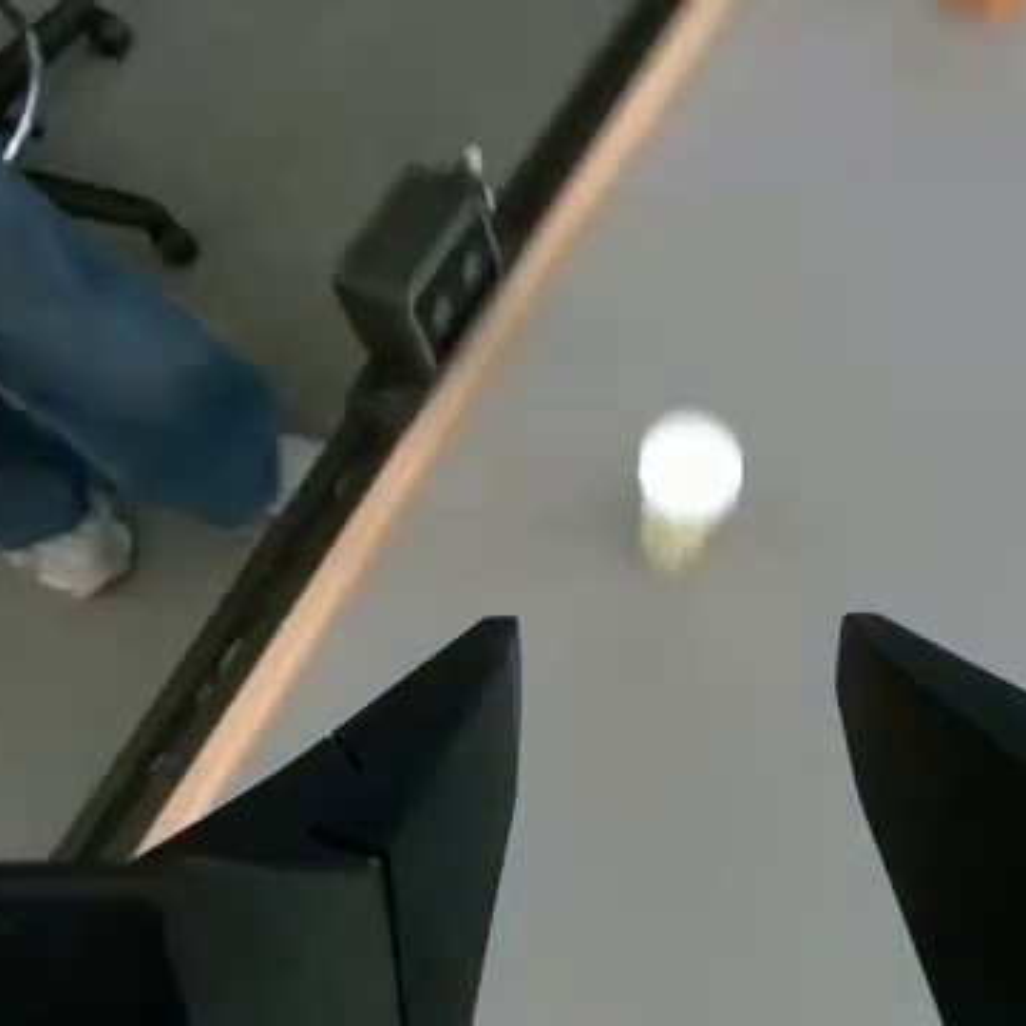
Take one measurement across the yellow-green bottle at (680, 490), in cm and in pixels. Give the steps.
Physical size ≈ 2.5 cm
Edge pixels: (639, 490), (739, 490)
Size in pixels = 739 - 639 = 100 px
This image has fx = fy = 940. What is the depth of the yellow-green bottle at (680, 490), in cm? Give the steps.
Distance = focal length * physical size / size in pixels = 940 * 2.5 / 100 = 23.5 cm
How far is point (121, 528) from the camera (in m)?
1.060
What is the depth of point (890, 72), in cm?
35.4
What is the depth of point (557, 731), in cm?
27.1
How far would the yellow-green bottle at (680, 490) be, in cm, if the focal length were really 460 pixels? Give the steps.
Distance = focal length * physical size / size in pixels = 460 * 2.5 / 100 = 11.5 cm
